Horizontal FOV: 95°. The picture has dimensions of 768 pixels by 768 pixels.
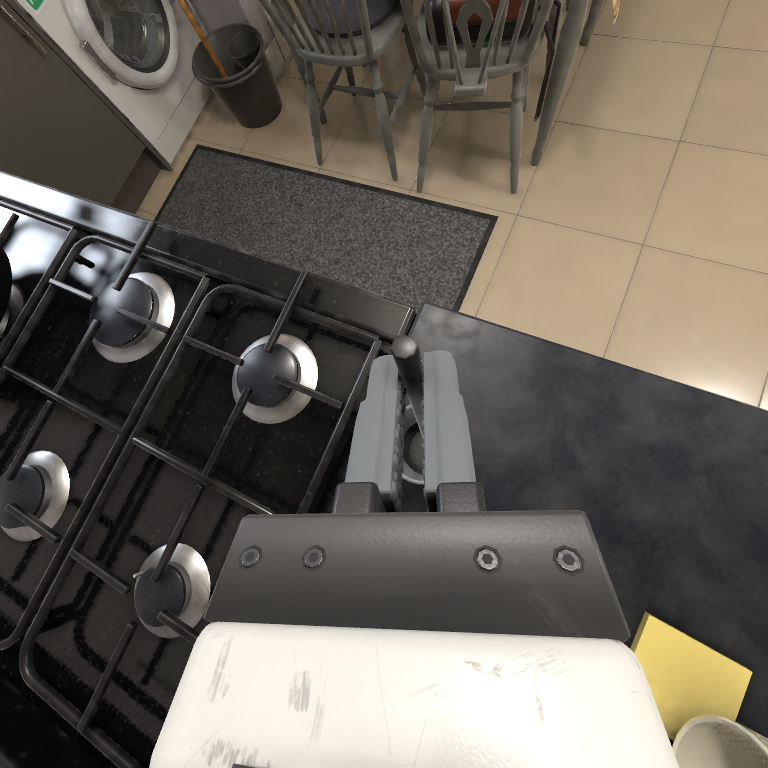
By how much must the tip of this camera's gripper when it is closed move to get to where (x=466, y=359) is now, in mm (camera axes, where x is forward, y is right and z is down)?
(227, 73, -20)

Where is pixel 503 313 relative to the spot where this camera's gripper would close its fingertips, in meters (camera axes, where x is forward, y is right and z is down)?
(1.160, 0.431, -0.256)

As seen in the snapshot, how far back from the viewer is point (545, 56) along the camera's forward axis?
149.9 cm

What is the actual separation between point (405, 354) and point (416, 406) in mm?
43

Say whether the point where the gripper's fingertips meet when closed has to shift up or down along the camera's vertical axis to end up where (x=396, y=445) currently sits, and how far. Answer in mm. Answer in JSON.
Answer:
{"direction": "down", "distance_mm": 23}

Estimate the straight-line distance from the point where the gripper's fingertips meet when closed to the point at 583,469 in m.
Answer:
0.264

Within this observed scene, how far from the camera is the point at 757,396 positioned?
3.555 feet

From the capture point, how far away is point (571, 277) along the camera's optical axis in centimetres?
127.3

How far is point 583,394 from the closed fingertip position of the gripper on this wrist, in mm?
267

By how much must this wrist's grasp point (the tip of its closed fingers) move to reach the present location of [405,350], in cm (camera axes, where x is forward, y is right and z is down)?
(-2.8, -0.5, -0.5)

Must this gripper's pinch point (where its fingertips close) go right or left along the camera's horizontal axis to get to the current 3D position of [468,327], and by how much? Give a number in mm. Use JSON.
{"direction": "right", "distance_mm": 77}

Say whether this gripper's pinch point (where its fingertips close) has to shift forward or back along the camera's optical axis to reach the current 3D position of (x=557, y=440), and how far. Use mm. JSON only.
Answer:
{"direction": "forward", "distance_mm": 195}

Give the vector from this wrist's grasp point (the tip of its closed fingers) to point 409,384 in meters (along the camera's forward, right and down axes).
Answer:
(-0.011, -0.003, 0.005)

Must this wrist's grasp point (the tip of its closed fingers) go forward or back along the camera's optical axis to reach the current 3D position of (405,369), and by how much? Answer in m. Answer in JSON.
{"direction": "back", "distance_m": 0.022}

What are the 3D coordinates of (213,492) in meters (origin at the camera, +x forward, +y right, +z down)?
(0.404, -0.197, 0.126)

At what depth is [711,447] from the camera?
0.987ft

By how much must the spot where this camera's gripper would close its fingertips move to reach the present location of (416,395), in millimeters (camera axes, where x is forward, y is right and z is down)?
(-1, 1, 9)

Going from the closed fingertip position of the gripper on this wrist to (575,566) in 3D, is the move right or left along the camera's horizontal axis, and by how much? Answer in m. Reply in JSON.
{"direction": "right", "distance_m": 0.020}
